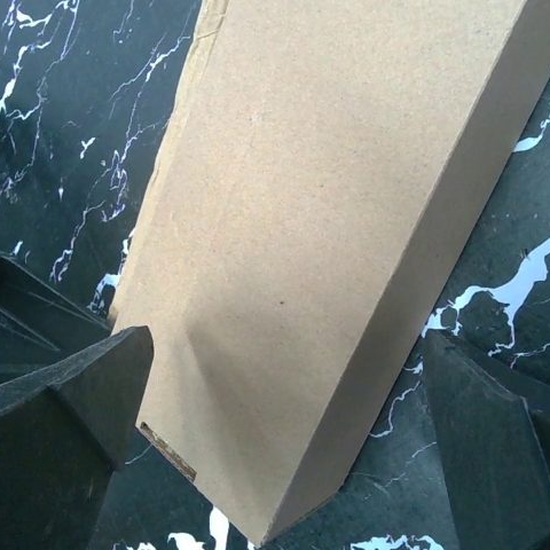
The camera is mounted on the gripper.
Prompt: gripper pushed 0.7 inches where it points... still short of the box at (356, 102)?
Response: yes

Prompt: How far left or right of the fingertips is the box in inches? Use signs: + is right.
Response: +0.8

